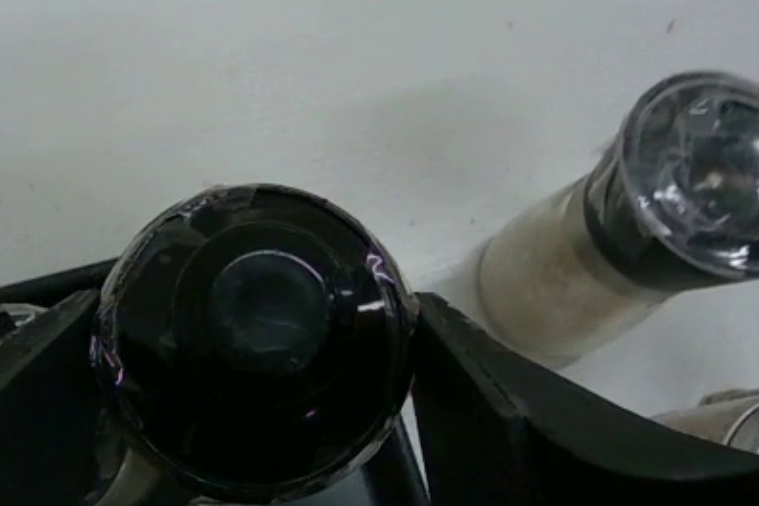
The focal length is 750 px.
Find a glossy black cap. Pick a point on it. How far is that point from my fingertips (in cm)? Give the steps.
Where the fingertips would meet: at (256, 311), depth ≈ 14.9 cm
Glossy black cap: at (253, 323), depth ≈ 12.5 cm
Forward = object depth - fingertip depth = 12.5 - 14.9 = -2.4 cm
Right of the fingertips ≈ 0.0 cm
Down from the fingertips ≈ -0.1 cm
Total distance = √(forward² + right² + down²) = √((-2.4)² + 0.0² + (-0.1)²) = 2.4 cm
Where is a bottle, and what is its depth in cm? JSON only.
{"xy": [712, 189], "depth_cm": 20.2}
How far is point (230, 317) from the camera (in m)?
0.13
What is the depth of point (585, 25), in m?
0.38
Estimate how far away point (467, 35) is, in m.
0.37
